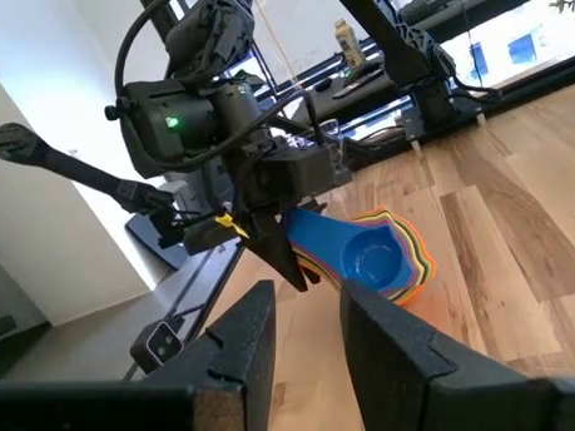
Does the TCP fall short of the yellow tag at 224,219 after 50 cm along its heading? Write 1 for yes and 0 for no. 0
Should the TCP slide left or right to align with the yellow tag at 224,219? Hmm, left.
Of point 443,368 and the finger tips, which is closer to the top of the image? The finger tips are closer to the top edge than point 443,368.
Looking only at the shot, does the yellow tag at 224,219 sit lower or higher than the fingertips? In the shot, the yellow tag at 224,219 appears higher than the fingertips.
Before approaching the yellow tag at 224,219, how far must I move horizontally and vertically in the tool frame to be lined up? Go 5.2 cm to the left and 5.8 cm down.
